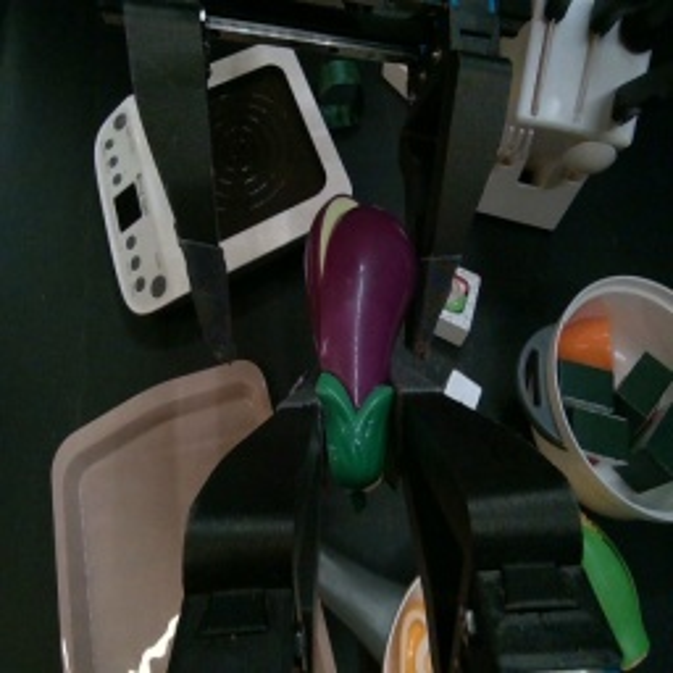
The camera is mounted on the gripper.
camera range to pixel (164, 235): 29.5 cm.
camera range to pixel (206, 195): 13.5 cm.
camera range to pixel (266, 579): 7.0 cm.
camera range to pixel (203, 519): 7.2 cm.
